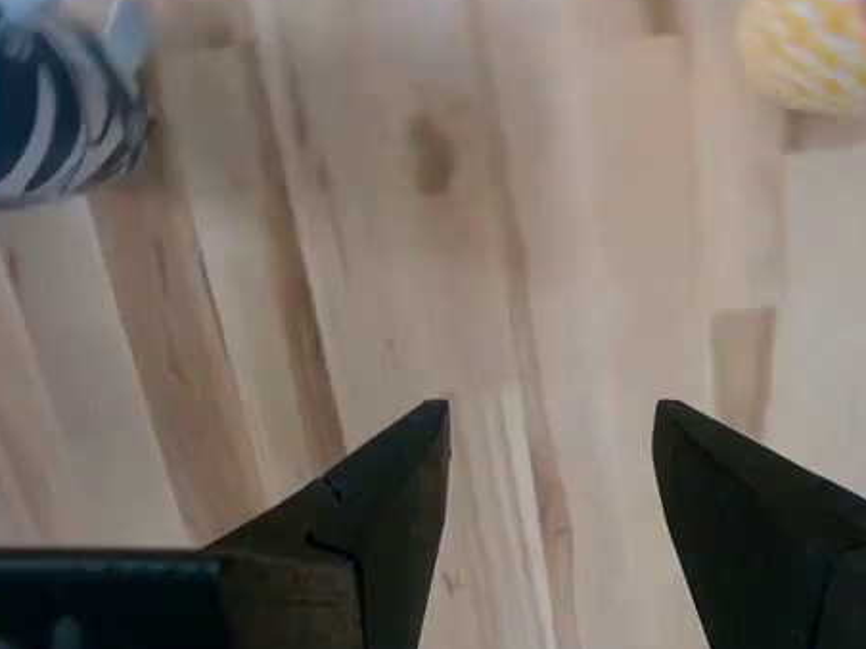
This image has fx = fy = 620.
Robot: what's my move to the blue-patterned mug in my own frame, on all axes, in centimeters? To get to the blue-patterned mug: 14.7 cm to the left, 5.4 cm up and 8.4 cm forward.
